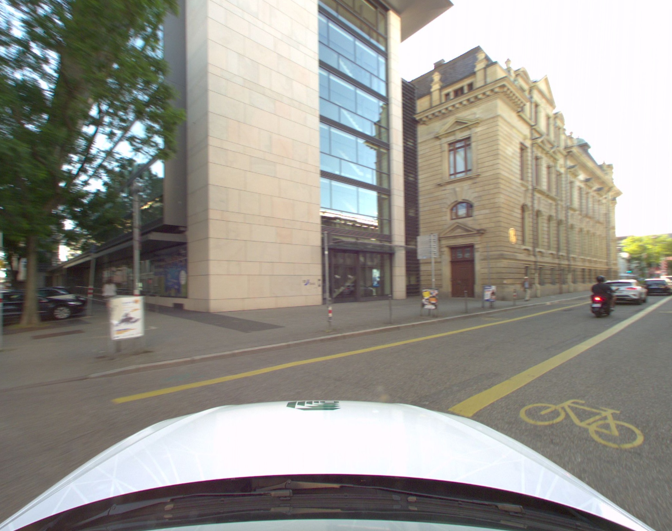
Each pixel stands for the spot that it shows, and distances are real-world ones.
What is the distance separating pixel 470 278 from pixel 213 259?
766 inches

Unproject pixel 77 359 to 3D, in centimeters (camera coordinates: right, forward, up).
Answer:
(-533, 606, -189)

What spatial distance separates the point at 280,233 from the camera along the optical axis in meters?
16.9

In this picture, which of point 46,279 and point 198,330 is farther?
point 46,279

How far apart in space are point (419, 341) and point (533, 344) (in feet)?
8.26

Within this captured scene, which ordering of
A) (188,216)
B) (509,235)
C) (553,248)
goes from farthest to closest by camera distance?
(553,248)
(509,235)
(188,216)

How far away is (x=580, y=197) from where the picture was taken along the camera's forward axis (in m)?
39.8

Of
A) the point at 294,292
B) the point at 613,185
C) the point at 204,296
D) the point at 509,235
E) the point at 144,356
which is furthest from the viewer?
the point at 613,185

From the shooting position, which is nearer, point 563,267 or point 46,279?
point 563,267

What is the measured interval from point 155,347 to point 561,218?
3963cm

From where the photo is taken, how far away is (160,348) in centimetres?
693

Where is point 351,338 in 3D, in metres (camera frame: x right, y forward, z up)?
(0.40, 9.23, -2.07)

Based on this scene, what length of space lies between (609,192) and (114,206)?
62.8 meters

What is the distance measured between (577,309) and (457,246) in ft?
34.1

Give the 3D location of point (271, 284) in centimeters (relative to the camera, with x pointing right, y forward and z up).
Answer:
(-341, 1633, -98)

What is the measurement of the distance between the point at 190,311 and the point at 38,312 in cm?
549

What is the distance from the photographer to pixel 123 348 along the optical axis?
22.3 ft

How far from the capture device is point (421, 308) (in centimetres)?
1631

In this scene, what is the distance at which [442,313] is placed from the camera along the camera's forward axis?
1452cm

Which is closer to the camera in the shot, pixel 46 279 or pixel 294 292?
pixel 294 292

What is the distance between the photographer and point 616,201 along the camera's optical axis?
5340cm

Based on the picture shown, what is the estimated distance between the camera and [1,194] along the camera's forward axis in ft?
31.9

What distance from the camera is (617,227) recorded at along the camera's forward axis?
5397 cm
